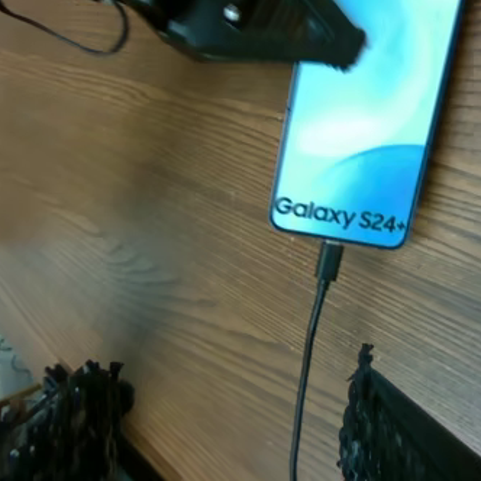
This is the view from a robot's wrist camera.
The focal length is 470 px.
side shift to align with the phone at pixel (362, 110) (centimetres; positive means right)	6.2
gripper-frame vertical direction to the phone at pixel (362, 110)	up
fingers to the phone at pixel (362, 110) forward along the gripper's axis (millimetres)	165
